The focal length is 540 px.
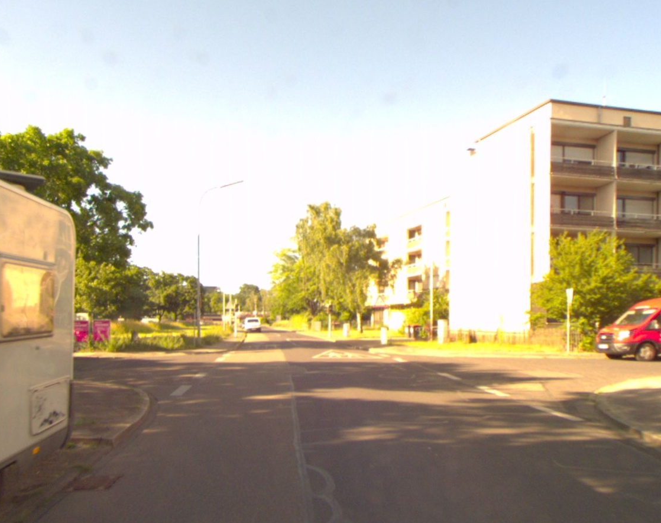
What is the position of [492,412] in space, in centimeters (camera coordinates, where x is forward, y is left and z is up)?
(986, -292, -280)

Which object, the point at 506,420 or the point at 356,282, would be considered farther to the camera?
the point at 356,282

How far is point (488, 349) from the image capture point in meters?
25.7

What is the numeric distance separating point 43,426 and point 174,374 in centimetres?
1120

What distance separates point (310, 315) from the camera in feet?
257

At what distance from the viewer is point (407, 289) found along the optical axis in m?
60.8

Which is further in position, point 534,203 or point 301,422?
point 534,203

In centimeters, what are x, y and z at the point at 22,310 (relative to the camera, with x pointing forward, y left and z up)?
(426, 258, -42)

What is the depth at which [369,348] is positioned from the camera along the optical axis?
2912cm

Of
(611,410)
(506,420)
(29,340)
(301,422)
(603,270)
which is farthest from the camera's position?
(603,270)

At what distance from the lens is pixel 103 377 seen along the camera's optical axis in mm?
14541

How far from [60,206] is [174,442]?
2468cm

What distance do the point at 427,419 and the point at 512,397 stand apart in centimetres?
392

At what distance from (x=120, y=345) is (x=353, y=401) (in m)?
15.9

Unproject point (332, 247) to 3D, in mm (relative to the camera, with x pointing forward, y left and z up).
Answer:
(47738, 117, 1032)

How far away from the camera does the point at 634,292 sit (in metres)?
24.2

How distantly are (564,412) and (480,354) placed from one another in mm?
13895

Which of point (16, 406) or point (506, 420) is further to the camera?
point (506, 420)

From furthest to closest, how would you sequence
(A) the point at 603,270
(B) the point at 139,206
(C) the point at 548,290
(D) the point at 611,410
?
(B) the point at 139,206
(C) the point at 548,290
(A) the point at 603,270
(D) the point at 611,410

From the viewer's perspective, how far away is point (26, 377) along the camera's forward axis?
4.06m

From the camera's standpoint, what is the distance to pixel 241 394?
454 inches

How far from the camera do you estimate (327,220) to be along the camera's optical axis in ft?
165

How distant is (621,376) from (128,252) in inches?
963
